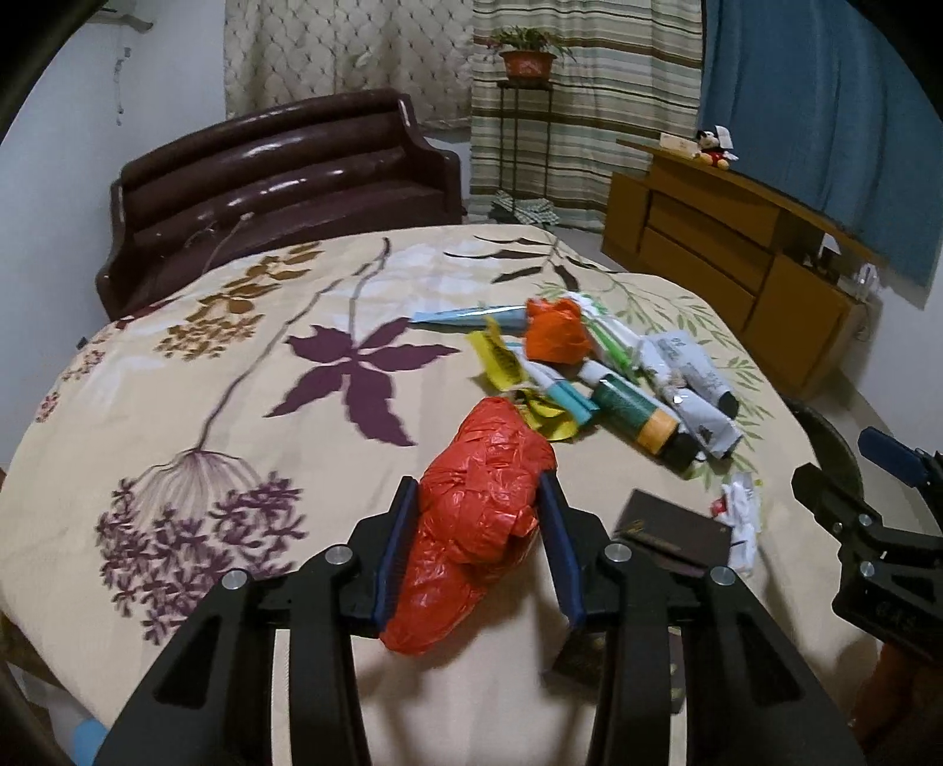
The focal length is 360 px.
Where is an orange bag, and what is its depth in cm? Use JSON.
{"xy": [554, 329], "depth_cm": 21.4}
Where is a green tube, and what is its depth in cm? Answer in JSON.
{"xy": [642, 422], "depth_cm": 18.1}
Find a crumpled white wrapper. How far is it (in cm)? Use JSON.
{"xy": [739, 519], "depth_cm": 13.5}
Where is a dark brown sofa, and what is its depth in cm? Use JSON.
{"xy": [283, 176], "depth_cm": 152.9}
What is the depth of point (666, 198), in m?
1.27
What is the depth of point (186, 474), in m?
0.16
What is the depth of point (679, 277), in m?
1.38
